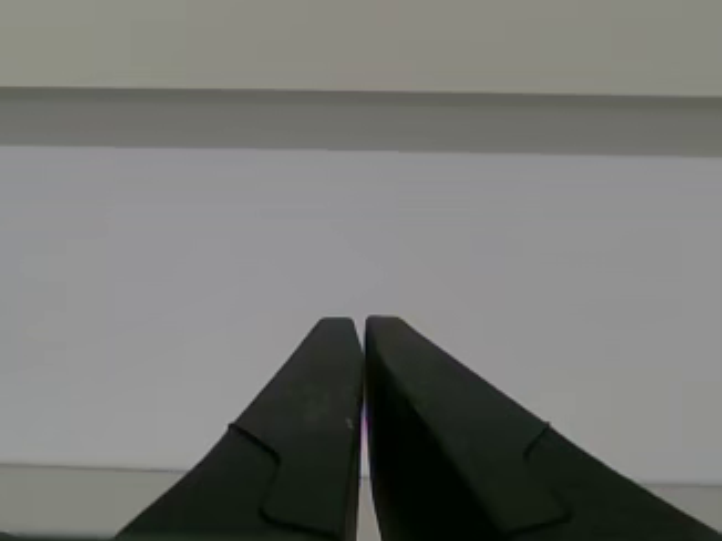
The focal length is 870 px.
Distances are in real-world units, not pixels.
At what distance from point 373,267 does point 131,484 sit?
241 mm

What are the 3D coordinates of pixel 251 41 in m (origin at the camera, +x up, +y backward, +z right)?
(0.137, -0.511, -0.066)

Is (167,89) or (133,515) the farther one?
(133,515)

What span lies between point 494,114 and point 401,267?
122 mm

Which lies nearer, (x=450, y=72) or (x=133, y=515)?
(x=450, y=72)

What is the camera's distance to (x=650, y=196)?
60.4 centimetres

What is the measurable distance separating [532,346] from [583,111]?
171mm

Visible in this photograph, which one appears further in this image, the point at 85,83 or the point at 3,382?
the point at 3,382

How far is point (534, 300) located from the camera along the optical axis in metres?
0.63

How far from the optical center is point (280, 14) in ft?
1.66

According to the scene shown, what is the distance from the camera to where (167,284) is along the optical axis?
0.61 meters

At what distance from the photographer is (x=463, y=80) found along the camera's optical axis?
1.741 feet

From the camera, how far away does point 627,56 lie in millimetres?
531

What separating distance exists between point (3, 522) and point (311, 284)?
0.882ft

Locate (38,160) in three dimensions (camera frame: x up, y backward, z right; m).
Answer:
(0.074, -0.566, -0.217)

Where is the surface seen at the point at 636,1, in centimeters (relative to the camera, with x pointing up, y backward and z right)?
(15.8, -51.7, 16.1)

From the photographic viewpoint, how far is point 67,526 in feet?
1.94

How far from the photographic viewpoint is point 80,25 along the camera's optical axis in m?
0.50

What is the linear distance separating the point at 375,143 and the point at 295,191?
0.206 ft

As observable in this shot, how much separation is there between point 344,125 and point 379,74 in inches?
2.24

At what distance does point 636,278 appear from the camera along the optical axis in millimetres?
625
